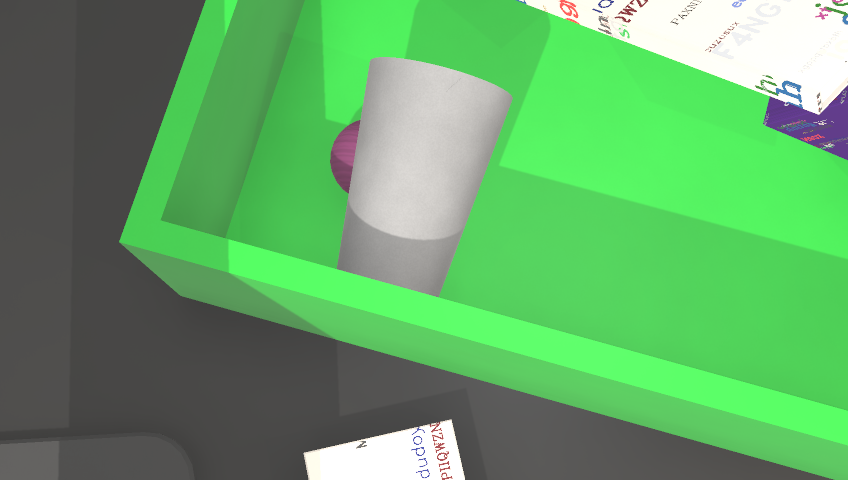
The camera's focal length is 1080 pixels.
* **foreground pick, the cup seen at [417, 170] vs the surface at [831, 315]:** the cup seen at [417, 170]
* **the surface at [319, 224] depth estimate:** 58 centimeters
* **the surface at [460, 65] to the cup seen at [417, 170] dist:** 13 centimeters
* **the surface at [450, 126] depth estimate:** 49 centimeters
